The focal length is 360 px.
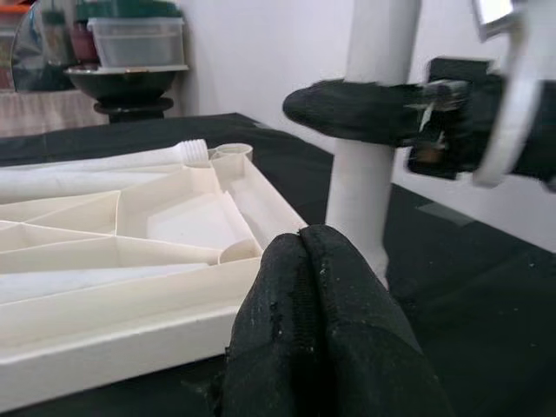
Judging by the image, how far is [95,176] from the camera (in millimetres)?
413

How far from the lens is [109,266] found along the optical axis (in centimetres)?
26.5

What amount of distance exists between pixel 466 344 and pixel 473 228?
0.659 ft

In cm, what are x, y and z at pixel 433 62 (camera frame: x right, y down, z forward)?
(7.6, -7.5, 18.1)

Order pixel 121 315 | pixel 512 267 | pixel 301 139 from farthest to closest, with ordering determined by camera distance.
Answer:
pixel 301 139 → pixel 512 267 → pixel 121 315

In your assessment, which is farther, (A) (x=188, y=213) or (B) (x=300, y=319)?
(A) (x=188, y=213)

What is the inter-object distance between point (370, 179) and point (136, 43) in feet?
3.396

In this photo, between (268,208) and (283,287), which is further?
(268,208)

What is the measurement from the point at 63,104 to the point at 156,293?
1.135 m

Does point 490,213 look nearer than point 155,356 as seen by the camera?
No

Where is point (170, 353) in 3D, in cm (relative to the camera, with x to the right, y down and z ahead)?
(-6.4, 8.2, 20.9)

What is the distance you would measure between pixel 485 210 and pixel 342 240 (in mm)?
399

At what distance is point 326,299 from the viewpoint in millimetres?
66

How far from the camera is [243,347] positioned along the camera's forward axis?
62 mm

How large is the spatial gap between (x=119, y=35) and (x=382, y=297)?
1152mm

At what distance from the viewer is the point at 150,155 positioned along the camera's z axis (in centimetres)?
46.7

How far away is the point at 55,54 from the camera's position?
1065 mm

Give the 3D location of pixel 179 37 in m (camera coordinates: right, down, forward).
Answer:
(-0.300, -0.508, 1.051)

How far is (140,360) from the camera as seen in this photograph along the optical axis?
0.670ft

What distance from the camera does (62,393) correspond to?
0.194m

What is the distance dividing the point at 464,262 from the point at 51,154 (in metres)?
0.641

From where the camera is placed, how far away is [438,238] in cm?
39.6

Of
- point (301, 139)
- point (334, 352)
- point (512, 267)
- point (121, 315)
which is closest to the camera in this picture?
point (334, 352)
